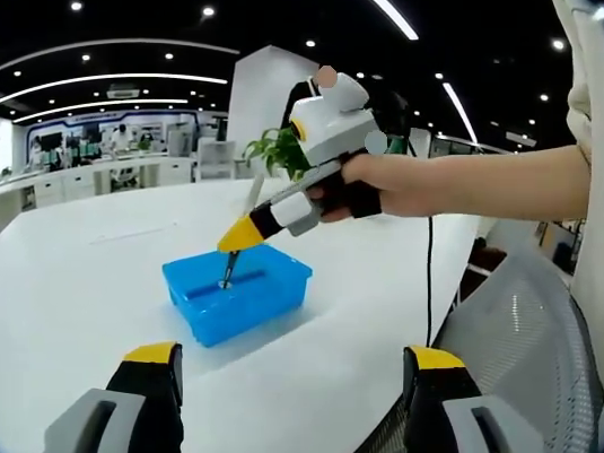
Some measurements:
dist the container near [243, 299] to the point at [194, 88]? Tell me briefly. I get 554.5 centimetres.
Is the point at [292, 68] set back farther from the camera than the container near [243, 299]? yes
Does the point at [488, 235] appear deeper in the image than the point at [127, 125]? no
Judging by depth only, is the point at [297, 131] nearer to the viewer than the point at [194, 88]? yes
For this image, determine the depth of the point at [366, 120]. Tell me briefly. 18.8 centimetres from the camera.
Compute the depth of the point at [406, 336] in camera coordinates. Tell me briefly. 26.9 centimetres.
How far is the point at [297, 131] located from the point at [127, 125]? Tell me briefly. My estimate is 556.0 centimetres.
